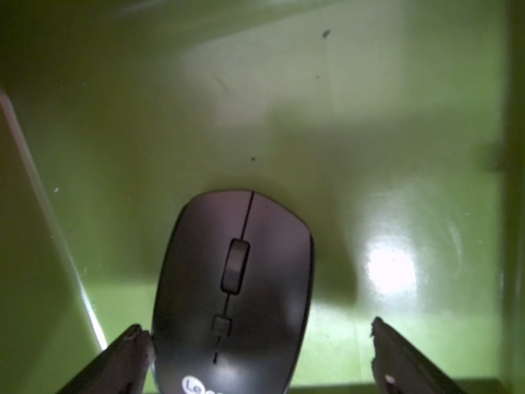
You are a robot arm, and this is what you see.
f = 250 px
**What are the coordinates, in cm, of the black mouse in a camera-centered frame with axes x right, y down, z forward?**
(-0.9, 3.7, 9.8)

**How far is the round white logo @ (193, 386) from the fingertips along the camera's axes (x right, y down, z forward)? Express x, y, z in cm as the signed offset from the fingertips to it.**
(-2.6, 2.3, 0.8)

